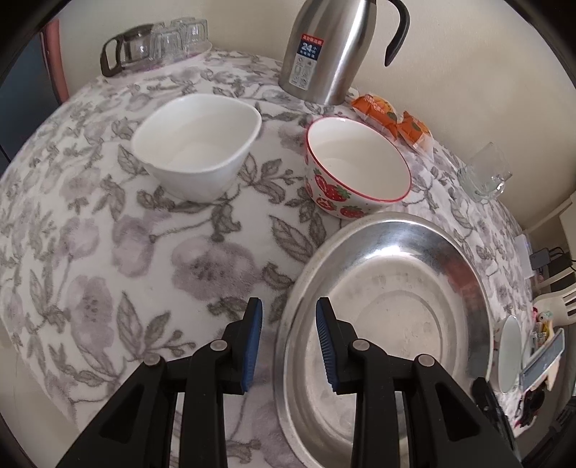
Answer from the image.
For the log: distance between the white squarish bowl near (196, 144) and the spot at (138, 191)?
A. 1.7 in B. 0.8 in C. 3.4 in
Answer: C
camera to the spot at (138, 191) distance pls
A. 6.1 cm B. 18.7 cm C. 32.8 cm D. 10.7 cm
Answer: B
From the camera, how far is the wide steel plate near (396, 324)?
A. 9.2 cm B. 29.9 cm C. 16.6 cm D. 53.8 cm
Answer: C
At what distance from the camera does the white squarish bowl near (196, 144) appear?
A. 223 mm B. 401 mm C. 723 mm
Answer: A
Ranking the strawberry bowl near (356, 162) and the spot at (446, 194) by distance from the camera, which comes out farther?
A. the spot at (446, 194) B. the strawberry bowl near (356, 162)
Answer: A
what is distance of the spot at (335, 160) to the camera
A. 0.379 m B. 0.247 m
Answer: B
